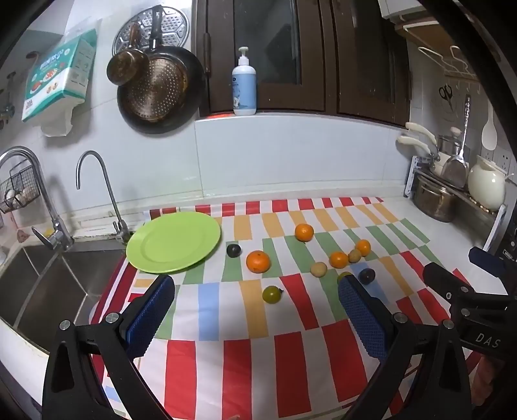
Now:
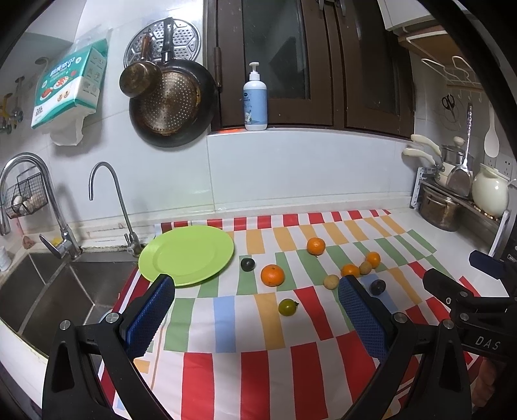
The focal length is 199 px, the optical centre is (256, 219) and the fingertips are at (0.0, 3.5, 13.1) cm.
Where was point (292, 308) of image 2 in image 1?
[276, 295]
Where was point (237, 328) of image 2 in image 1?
[221, 316]
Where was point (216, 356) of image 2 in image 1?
[199, 343]
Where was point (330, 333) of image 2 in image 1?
[316, 322]
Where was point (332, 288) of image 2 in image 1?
[320, 275]
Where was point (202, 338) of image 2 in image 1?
[185, 326]
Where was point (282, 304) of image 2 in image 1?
[267, 291]
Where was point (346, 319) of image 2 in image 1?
[334, 309]
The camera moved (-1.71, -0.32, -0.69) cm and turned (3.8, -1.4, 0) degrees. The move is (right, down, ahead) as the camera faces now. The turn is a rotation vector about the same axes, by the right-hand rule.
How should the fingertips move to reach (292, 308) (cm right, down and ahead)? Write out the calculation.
Same point in image 1: (276, 295)
Lens distortion: too large to triangulate
Estimated depth ≈ 27.6 cm
Right of the camera ≈ 5.4 cm
Down from the camera ≈ 13.4 cm
From the fingertips = (right, down, depth) - fingertips = (5.4, 13.4, 27.6) - (0.0, 3.5, 13.1) = (5.4, 9.9, 14.5) cm
Between the fingers? no
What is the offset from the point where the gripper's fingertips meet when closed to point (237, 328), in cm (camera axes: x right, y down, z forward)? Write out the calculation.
Same point in image 1: (221, 316)
Lens distortion: too large to triangulate
Estimated depth ≈ 26.4 cm
Right of the camera ≈ -2.7 cm
Down from the camera ≈ 16.2 cm
From the fingertips = (right, down, depth) - fingertips = (-2.7, 16.2, 26.4) - (0.0, 3.5, 13.1) = (-2.7, 12.7, 13.3) cm
Between the fingers? no
